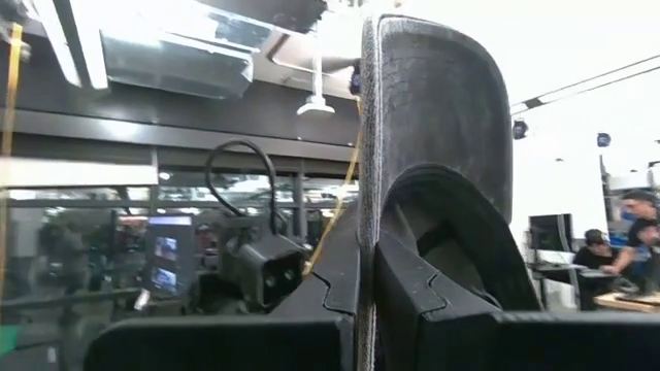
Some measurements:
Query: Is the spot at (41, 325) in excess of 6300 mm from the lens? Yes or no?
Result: No
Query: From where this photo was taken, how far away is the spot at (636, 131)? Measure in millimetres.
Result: 2975 mm
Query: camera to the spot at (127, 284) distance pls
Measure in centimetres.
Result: 311.8 cm
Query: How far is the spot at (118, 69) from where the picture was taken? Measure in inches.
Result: 112.1 in
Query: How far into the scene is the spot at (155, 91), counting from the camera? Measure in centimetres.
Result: 326.2 cm
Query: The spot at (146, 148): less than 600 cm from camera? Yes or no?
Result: Yes
